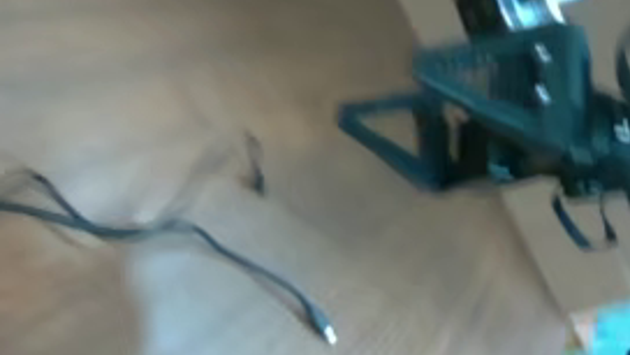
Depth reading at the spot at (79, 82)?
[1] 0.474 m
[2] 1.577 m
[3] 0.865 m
1
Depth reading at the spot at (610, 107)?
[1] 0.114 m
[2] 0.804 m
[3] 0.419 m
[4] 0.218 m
3
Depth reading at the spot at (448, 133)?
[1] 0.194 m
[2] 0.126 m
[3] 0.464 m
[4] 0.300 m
3
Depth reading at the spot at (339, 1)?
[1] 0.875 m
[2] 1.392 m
1
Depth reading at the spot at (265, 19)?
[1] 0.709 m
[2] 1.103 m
1
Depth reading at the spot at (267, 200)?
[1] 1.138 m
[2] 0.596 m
2
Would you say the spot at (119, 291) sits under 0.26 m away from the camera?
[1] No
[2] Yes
1
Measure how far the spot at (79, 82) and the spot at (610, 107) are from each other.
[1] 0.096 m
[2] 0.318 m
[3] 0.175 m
2
